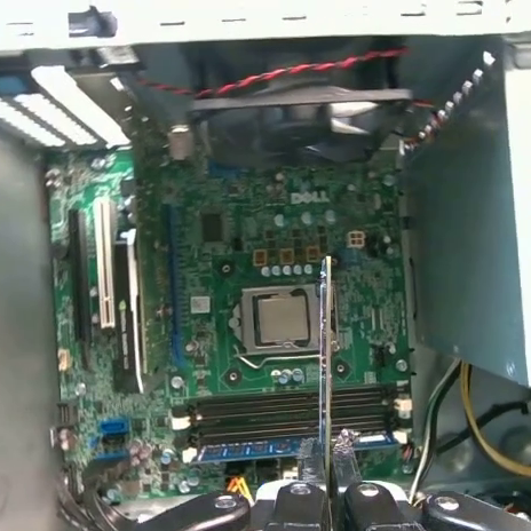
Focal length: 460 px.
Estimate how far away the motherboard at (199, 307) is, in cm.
32.2
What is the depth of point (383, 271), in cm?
32.4
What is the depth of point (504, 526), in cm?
9.0
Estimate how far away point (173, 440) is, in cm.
31.4
